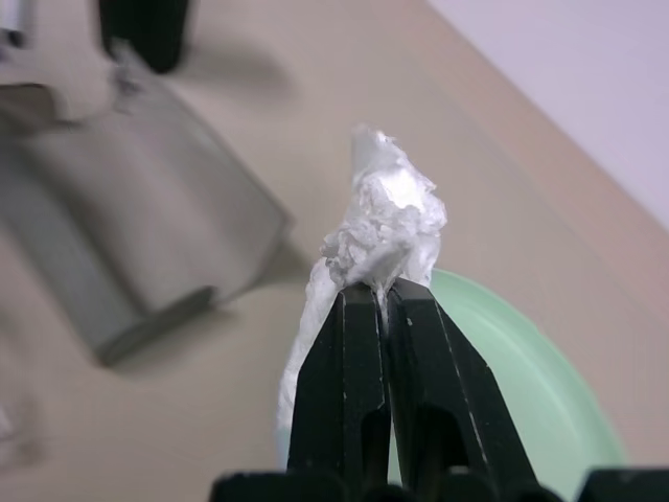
What distance is the point at (135, 158) from the camera at? Use millimetres. -> 243 mm
What distance is the point at (459, 108) from the camera at? Use millimetres. -> 483 mm
What distance is the point at (82, 317) from the camera at? Use millimetres. -> 152 mm
What distance is the point at (381, 453) from the camera at? Use millimetres. -> 63 mm
What distance is the point at (141, 183) from the camera at? Use millimetres. -> 234 mm
